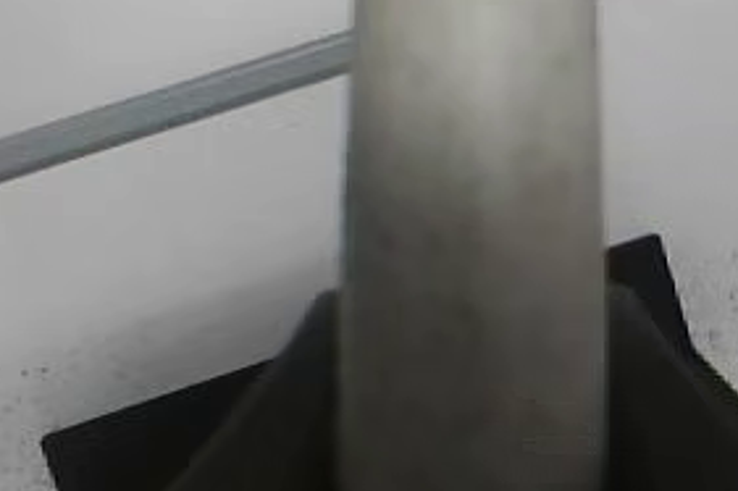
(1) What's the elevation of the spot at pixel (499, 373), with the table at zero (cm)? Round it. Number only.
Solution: 24
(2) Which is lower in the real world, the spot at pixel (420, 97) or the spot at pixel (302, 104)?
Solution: spot at pixel (302, 104)
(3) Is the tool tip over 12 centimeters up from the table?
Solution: Yes.
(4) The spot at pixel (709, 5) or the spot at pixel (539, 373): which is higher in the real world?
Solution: spot at pixel (539, 373)
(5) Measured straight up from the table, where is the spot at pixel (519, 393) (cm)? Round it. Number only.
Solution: 24
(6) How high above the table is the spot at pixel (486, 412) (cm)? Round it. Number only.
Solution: 24
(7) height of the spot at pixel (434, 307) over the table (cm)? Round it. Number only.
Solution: 24
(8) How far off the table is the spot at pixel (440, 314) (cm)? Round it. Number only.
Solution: 24
